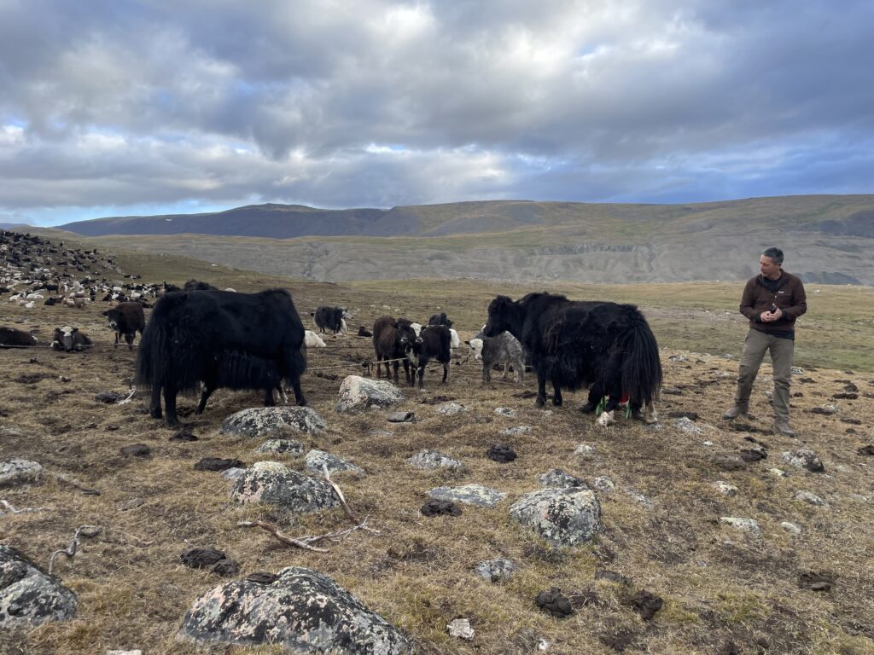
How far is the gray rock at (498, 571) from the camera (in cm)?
444.5
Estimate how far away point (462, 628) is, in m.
3.62
